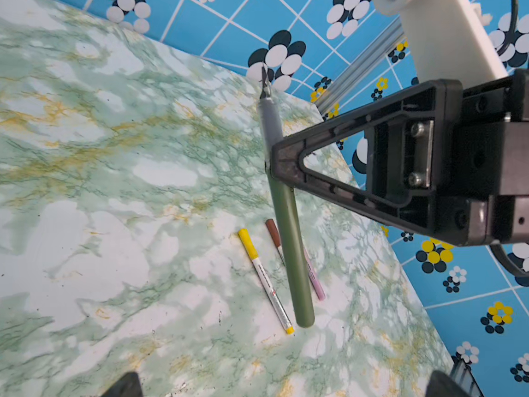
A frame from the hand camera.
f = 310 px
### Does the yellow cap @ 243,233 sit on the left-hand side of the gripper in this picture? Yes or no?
Yes.

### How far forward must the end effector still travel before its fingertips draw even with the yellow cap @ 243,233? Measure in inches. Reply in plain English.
The yellow cap @ 243,233: 11.6 inches.

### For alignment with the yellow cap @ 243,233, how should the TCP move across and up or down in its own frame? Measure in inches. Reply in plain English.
It's 1.9 inches to the left and 4.9 inches down in the gripper's frame.

